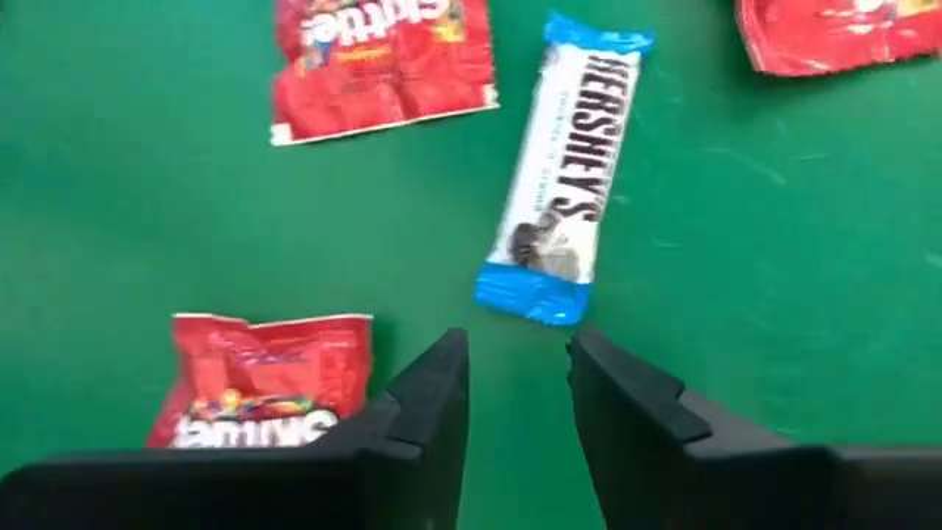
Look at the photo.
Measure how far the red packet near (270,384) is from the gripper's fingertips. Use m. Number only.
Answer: 0.087
